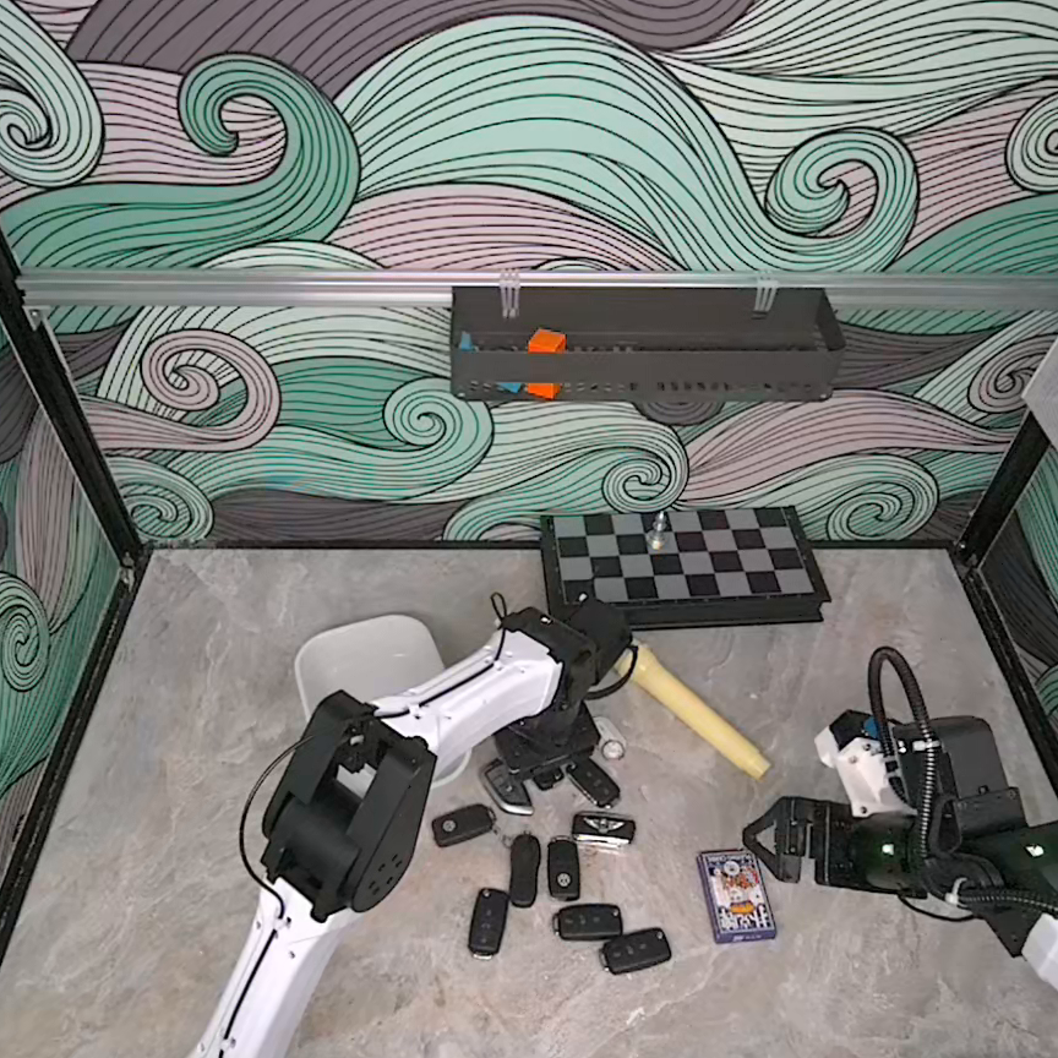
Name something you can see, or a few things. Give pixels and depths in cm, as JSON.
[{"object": "black VW key fob", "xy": [474, 821], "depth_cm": 95.9}, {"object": "blue playing cards box", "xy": [732, 879], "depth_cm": 90.3}, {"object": "black Bentley key fob", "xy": [590, 827], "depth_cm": 95.2}, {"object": "black silver chessboard", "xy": [630, 568], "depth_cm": 116.4}, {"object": "black VW flip key", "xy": [566, 865], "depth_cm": 92.5}, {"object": "black plain key fob", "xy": [525, 849], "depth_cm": 93.6}]
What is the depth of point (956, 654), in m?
1.119
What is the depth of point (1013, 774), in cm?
100.8
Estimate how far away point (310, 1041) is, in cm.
82.6
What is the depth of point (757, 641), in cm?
113.4
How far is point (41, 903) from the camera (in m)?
0.917
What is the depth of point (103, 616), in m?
1.217
